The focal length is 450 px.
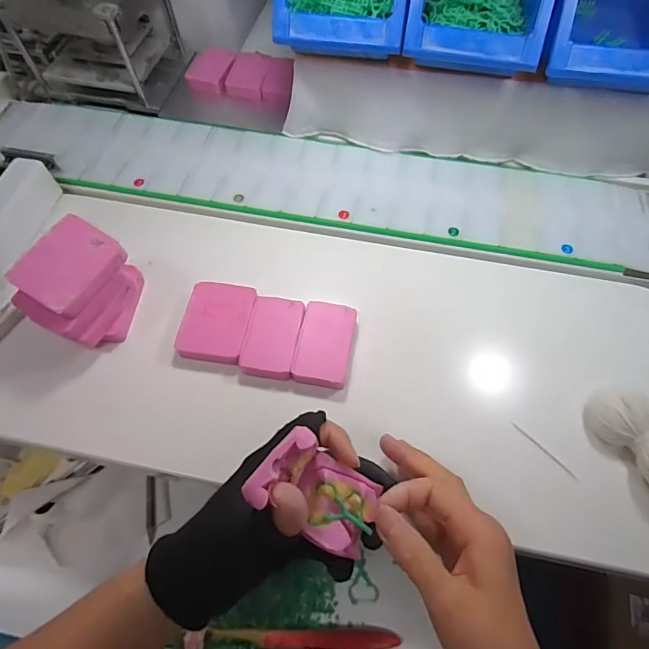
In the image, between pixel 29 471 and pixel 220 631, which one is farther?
pixel 29 471

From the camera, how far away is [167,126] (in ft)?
1.77

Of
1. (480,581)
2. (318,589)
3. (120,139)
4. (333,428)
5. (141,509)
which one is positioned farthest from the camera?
(120,139)

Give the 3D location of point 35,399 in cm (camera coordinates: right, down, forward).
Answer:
(-24.1, 6.1, 39.4)

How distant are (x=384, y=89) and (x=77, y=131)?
357 millimetres

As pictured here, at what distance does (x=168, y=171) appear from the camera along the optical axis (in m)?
0.51

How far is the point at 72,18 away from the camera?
50.5 cm

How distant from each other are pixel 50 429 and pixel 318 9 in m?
0.44

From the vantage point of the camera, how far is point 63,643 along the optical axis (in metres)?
0.26

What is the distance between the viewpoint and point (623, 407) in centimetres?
34.8

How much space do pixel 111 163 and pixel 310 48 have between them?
0.835 feet

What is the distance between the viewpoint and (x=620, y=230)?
1.482 feet

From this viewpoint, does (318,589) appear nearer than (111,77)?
Yes

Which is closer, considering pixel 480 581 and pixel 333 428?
pixel 480 581

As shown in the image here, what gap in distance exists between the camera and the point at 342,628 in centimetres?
40.0

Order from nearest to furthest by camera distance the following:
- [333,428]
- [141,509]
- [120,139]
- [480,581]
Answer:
[480,581]
[333,428]
[141,509]
[120,139]

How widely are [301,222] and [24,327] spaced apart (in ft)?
0.91

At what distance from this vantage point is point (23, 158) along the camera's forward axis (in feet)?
1.52

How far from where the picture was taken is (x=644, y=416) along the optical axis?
0.34m

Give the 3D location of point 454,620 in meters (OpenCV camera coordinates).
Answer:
(0.067, 0.150, 0.239)

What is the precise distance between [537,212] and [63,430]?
0.49 metres

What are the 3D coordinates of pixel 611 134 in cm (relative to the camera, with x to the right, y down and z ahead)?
(30.2, -20.1, 44.9)

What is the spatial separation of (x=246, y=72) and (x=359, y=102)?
181 mm
